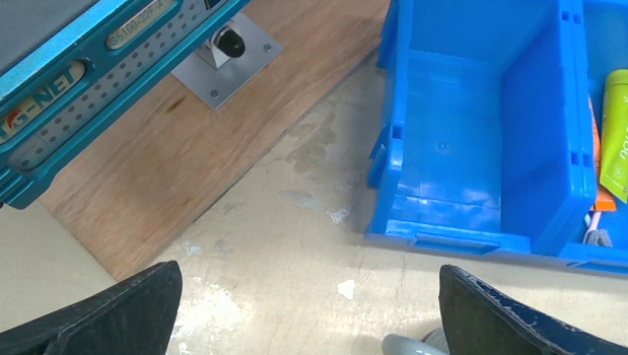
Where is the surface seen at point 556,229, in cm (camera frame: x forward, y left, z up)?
(34.5, -19.7, -4.2)

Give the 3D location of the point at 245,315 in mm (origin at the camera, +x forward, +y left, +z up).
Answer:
(386, 61, -124)

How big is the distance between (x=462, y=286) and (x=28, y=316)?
1.296ft

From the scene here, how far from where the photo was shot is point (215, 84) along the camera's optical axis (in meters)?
0.444

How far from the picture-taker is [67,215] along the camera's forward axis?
0.394 m

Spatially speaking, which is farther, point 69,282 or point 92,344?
point 69,282

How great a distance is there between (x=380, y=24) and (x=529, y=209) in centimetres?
25.2

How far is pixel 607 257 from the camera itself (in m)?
0.366

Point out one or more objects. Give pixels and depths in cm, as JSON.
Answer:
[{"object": "wooden board", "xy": [229, 137], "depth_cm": 42.8}]

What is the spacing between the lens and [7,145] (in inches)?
4.64

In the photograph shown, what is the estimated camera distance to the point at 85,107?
139 mm

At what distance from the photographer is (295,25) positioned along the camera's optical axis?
1.562 ft

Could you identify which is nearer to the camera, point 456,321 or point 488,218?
point 456,321

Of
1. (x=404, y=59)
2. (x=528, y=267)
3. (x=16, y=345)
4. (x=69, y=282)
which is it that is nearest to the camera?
(x=16, y=345)

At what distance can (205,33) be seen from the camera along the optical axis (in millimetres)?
162

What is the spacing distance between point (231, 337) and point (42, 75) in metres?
0.315

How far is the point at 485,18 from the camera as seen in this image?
1.393 ft

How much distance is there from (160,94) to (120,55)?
0.326m
